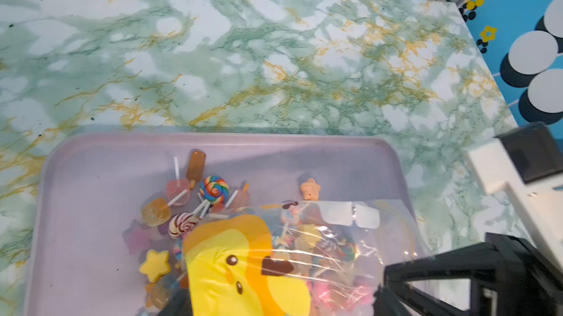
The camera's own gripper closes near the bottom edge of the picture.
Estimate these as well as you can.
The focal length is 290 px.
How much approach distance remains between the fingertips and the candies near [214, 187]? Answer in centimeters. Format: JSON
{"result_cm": 17.3}
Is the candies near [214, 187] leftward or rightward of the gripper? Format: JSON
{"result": "left"}
